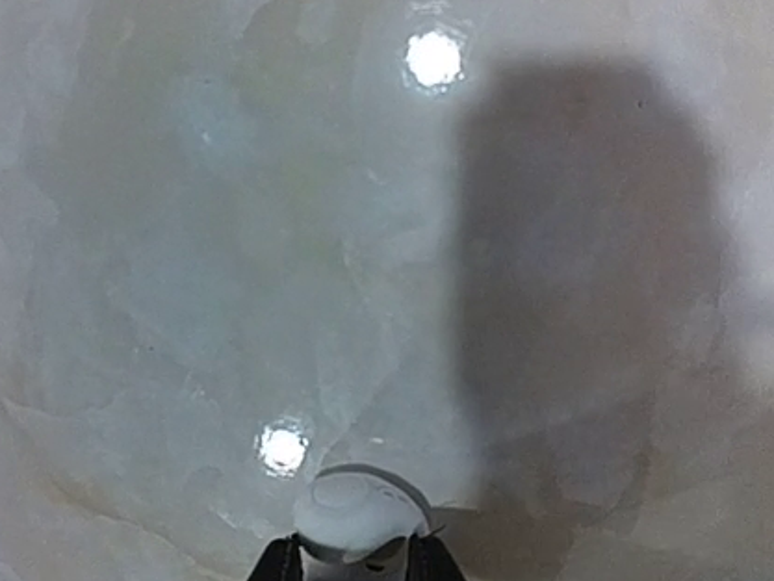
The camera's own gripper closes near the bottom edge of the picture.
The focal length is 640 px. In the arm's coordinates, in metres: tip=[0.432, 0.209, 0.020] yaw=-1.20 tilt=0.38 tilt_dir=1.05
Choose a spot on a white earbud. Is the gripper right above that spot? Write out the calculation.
White earbud: at (359, 511)
Where the gripper would land: (360, 548)
Gap right in the image ~ -0.001 m
Gap up in the image ~ 0.006 m
Image right, in the arm's axes = (cos(yaw), sin(yaw)) = (cos(-1.20), sin(-1.20)) = (0.362, -0.932)
Image up, in the arm's axes = (-sin(yaw), cos(yaw)) = (0.932, 0.362)
Move = gap right * image right + gap up * image up = -0.001 * (0.362, -0.932) + 0.006 * (0.932, 0.362) = (0.005, 0.003) m
Goal = tip + move = (0.432, 0.209) + (0.005, 0.003) = (0.437, 0.212) m
Distance to move = sqrt(0.005**2 + 0.003**2) = 0.006 m
Lined up (within 0.02 m)? 0.006 < 0.02, so yes
